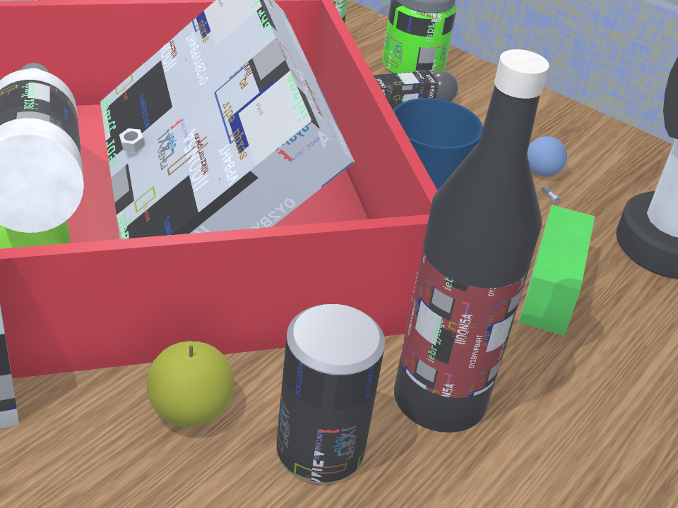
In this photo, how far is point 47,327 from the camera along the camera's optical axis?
0.725m

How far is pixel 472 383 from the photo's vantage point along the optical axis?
719 millimetres

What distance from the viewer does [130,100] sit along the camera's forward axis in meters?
0.942

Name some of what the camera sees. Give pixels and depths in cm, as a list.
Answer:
- bottle (474,261): 64.3 cm
- block (558,270): 83.4 cm

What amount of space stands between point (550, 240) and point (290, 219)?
24.5cm

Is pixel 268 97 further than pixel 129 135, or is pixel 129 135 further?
pixel 129 135

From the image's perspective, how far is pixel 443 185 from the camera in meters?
0.660

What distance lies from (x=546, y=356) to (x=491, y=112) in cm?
29.4

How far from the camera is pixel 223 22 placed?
90.9 cm

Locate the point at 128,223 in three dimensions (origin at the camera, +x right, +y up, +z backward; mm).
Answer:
(-179, 26, -825)

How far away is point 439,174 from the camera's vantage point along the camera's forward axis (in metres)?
0.900

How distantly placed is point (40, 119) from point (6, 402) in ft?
0.688

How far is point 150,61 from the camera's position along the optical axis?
0.960m

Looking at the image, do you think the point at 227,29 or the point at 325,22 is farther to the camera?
the point at 325,22

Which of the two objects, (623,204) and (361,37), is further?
(361,37)

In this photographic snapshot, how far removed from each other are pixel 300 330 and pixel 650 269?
16.90 inches

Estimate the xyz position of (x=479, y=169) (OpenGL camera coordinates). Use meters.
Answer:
(0.091, 0.054, -0.625)

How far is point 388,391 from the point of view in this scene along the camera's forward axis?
2.555 feet
